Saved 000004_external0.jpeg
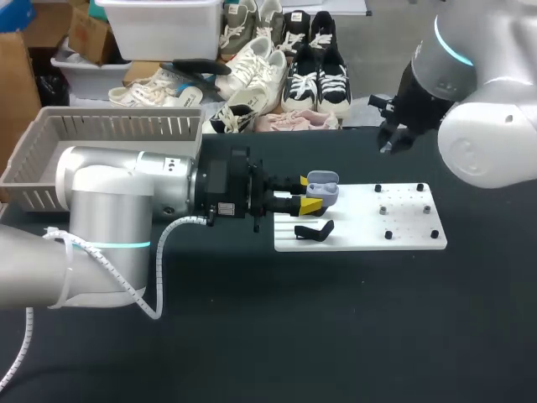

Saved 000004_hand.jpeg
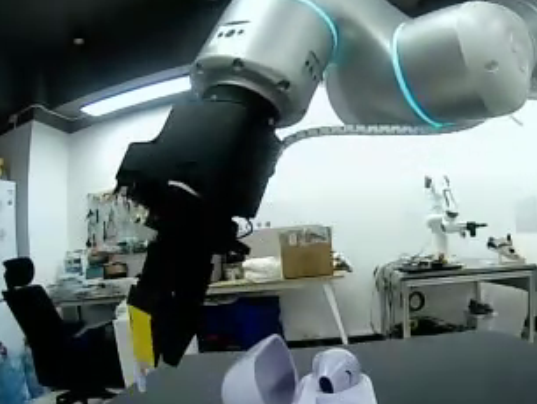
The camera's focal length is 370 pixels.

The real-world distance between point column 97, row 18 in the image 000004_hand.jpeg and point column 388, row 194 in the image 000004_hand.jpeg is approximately 320 cm.
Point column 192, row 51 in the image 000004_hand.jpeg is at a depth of 312 cm.
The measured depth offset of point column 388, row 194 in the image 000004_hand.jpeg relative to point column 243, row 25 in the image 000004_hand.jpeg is 276 cm.
